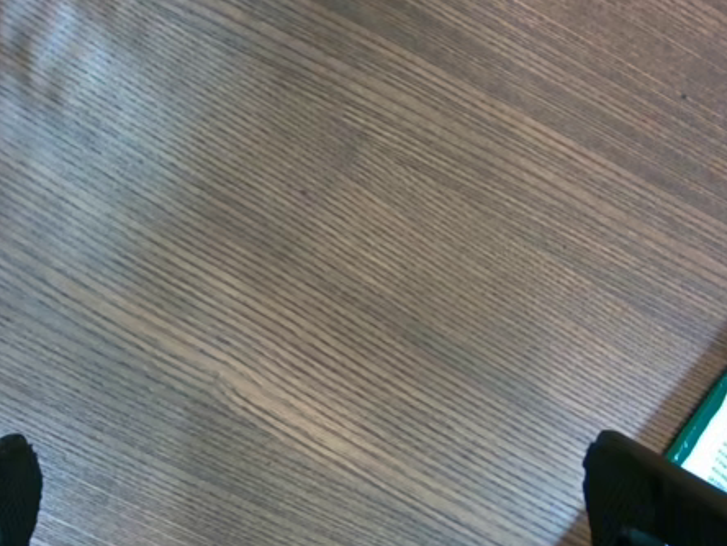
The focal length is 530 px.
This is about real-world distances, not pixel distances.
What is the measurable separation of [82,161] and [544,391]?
0.575 ft

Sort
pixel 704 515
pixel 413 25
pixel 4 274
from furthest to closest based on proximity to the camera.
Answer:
pixel 413 25 > pixel 4 274 > pixel 704 515

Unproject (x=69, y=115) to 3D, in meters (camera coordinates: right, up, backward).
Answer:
(-0.096, 0.051, -0.165)

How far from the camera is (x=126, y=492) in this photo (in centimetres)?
16.8

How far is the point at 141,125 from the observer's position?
16.9 cm

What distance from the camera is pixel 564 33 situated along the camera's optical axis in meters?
0.195

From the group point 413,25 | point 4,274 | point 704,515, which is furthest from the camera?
point 413,25

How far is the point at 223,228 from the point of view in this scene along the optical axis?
173 millimetres

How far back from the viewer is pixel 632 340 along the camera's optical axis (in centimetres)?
19.8

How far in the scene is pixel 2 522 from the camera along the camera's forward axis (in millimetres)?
76

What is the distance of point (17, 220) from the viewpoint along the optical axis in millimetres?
162

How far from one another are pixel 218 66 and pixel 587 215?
138 millimetres

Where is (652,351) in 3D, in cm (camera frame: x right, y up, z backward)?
(10.3, -2.8, -20.0)

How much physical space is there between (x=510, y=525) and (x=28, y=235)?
0.191 metres

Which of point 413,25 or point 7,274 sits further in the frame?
point 413,25

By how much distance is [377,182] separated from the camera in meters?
0.182

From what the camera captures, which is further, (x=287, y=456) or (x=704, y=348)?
(x=704, y=348)

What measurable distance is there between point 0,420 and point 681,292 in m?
0.239

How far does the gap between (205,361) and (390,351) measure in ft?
0.204

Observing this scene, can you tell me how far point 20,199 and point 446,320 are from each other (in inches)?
5.78

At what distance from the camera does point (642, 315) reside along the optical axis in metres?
0.199

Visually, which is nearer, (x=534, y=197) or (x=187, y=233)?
(x=187, y=233)

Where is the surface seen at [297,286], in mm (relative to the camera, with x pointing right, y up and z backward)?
(-23, -4, -178)
